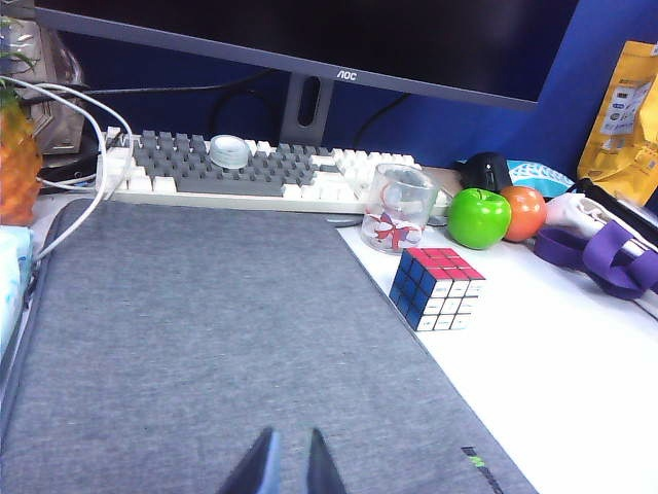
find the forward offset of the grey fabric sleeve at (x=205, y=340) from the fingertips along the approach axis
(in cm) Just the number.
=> 18.6
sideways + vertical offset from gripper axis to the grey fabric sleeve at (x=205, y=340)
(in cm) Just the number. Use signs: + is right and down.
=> -8.4, 13.3
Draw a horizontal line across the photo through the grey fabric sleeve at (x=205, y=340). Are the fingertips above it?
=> no
